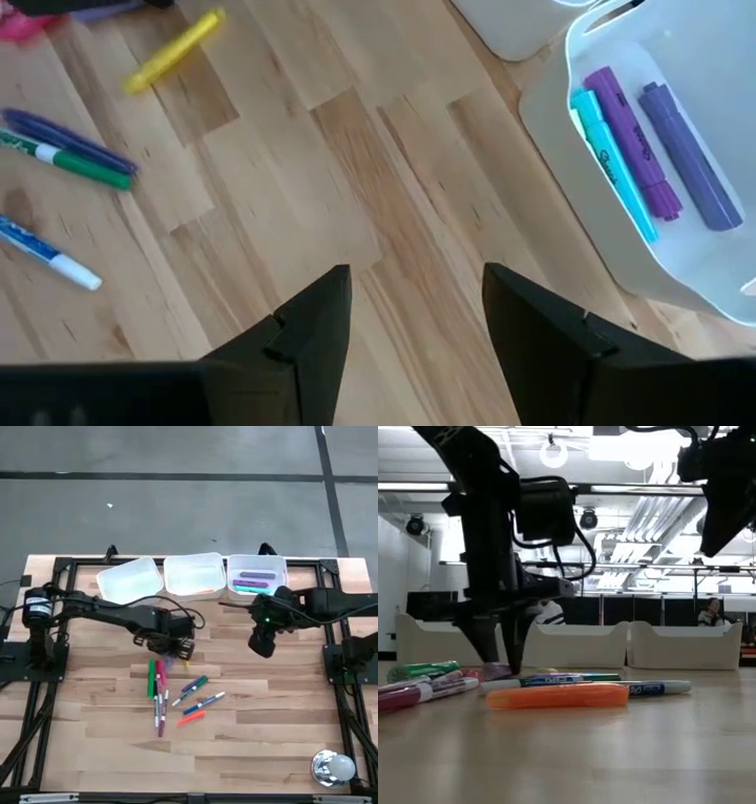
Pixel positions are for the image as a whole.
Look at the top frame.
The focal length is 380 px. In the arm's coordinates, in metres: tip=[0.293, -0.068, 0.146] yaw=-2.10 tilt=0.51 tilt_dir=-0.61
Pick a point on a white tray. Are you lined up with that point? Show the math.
White tray: pixel (709, 253)
Spot straight below the gripper: (387, 276)
Offset right in the picture ≈ 0.234 m
Offset up in the picture ≈ 0.015 m
Picture right, in the arm's axes = (cos(yaw), sin(yaw)) = (cos(-2.10), sin(-2.10)) = (-0.505, -0.863)
Picture up, in the arm's axes = (-sin(yaw), cos(yaw)) = (0.863, -0.505)
Move = offset right × picture right + offset up × picture up = 0.234 × (-0.505, -0.863) + 0.015 × (0.863, -0.505) = (-0.105, -0.210) m
Goal = tip + move = (0.293, -0.068) + (-0.105, -0.210) = (0.188, -0.278) m
Length of the move = √((-0.105)² + (-0.210)²) = 0.235 m
Lined up (within 0.02 m)? 0.235 ≥ 0.02, so no
